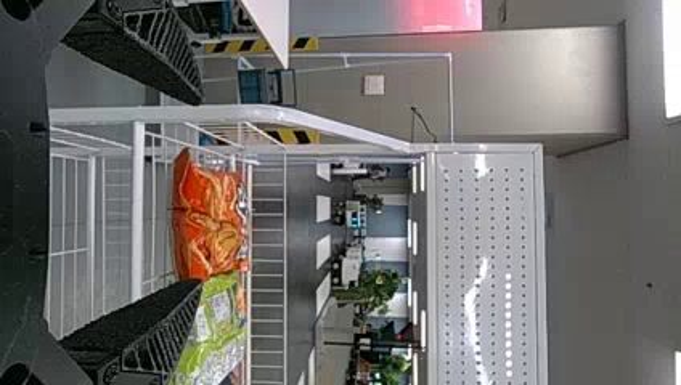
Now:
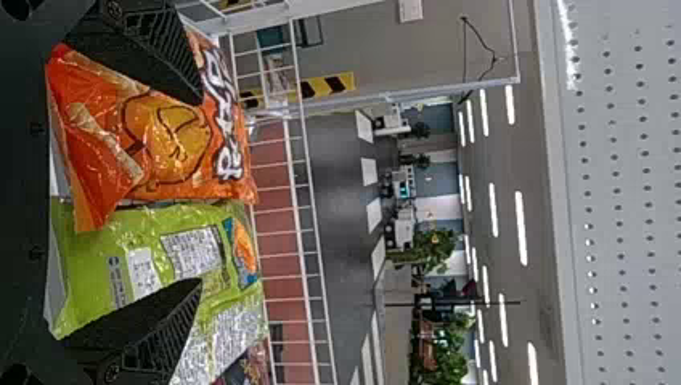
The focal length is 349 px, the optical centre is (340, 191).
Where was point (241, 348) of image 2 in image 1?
[233, 366]
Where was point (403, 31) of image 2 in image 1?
[366, 102]
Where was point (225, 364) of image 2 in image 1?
[225, 375]
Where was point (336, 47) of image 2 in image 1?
[307, 106]
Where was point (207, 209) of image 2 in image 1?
[225, 278]
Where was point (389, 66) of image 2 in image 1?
hidden
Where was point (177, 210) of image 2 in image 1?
[212, 282]
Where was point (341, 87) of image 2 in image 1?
[306, 140]
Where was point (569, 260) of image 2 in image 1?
[435, 324]
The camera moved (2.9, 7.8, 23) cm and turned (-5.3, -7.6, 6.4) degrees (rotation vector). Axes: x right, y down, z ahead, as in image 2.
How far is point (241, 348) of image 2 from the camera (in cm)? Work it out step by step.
In image 1: (233, 366)
Lens distortion: small
Corrected for the turn = (233, 366) rotated by (5.3, 7.6, -6.4) degrees = (302, 331)
Shift in x = 302 - 241 = 61 px
Pixels from centre = 302 - 340 = -38 px
Depth = (focal length * move right - pixels from centre * move ahead) / shift = (349 * 2.9 - (-38) * 23) / 61 = (1012.1 - (-874)) / 61 = 1886.1 / 61 = 30.9 cm
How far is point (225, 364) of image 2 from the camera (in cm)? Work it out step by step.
In image 1: (225, 375)
Lens distortion: small
Corrected for the turn = (225, 375) rotated by (5.3, 7.6, -6.4) degrees = (296, 339)
Shift in x = 296 - 225 = 71 px
Pixels from centre = 296 - 340 = -44 px
Depth = (focal length * move right - pixels from centre * move ahead) / shift = (349 * 2.9 - (-44) * 23) / 71 = (1012.1 - (-1012)) / 71 = 2024.1 / 71 = 28.5 cm
